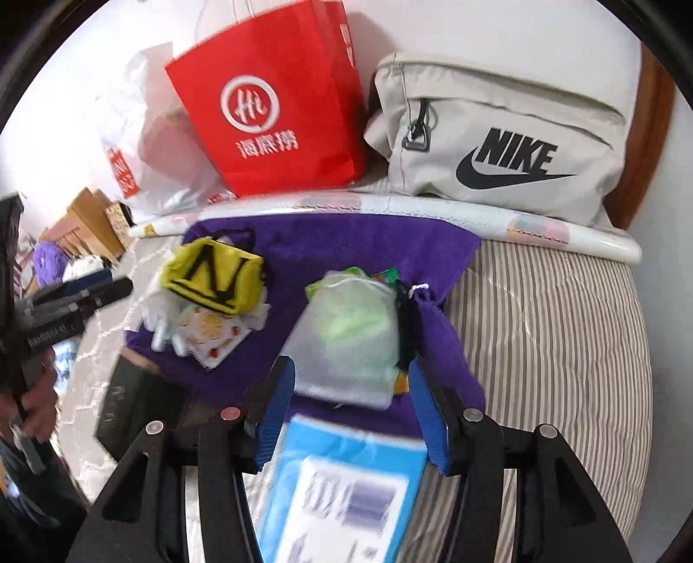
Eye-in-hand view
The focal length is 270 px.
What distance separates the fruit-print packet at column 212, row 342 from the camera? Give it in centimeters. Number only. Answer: 24.4
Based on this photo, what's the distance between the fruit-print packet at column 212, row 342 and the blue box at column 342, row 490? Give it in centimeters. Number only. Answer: 19.2
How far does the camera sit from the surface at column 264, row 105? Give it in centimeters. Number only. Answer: 25.6
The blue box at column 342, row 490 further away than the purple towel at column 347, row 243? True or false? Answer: False
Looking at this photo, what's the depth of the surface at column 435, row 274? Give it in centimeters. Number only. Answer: 23.0
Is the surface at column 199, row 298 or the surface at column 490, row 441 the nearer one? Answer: surface at column 490, row 441
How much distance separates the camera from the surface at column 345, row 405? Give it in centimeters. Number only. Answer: 19.2
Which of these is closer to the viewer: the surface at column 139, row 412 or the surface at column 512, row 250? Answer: surface at column 139, row 412
